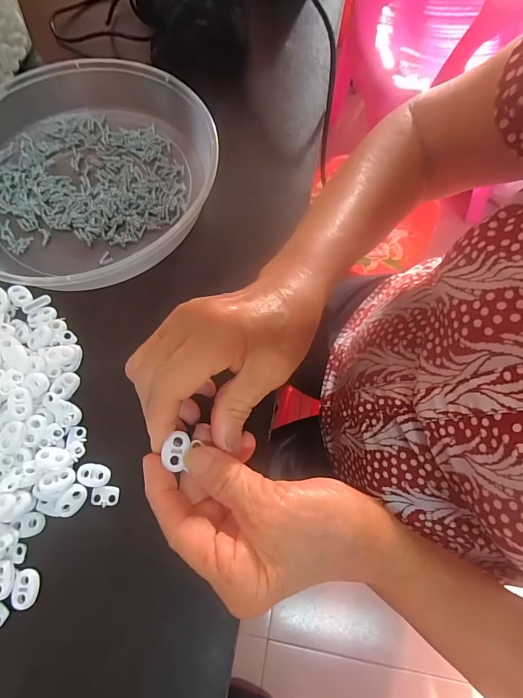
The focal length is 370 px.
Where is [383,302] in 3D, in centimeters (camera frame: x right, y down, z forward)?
(11.8, -4.3, 36.5)

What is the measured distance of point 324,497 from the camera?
0.176m

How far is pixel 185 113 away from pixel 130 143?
0.193 feet

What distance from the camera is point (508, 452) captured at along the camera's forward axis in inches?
8.25

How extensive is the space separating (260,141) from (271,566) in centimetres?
36.7

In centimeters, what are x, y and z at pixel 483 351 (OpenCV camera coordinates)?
(13.2, 0.3, 22.7)

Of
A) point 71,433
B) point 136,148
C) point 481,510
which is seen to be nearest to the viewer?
point 481,510

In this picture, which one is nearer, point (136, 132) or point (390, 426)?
point (390, 426)

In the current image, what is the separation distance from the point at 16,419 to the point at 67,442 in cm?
3.6

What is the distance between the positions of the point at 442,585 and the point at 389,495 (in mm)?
114

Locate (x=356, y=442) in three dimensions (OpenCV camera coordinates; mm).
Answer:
(89, 89, 341)

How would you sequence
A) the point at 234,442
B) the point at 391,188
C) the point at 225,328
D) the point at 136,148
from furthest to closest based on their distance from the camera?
the point at 136,148
the point at 391,188
the point at 234,442
the point at 225,328

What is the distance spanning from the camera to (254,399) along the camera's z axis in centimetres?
20.3

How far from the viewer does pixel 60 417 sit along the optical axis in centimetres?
25.1

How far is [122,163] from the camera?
1.150ft

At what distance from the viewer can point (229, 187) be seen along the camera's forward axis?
0.341m

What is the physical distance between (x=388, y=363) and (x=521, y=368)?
0.383 feet

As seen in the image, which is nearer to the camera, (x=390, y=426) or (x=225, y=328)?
(x=225, y=328)

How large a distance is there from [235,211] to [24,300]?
19.1 cm

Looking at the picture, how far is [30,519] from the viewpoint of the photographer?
229mm

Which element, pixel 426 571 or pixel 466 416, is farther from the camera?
pixel 466 416

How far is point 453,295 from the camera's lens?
0.252 m

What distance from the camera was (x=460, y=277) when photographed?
0.250 metres
